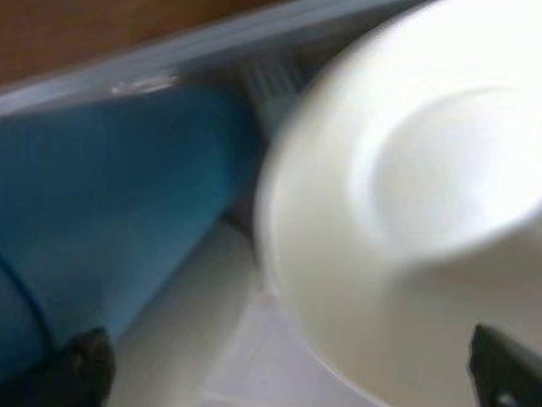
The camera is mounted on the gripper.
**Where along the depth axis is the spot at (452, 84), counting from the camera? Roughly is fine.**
161 millimetres

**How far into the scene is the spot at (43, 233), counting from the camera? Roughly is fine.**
93 millimetres

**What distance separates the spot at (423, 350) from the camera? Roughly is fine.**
182 millimetres

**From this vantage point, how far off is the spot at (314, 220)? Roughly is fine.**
166 millimetres

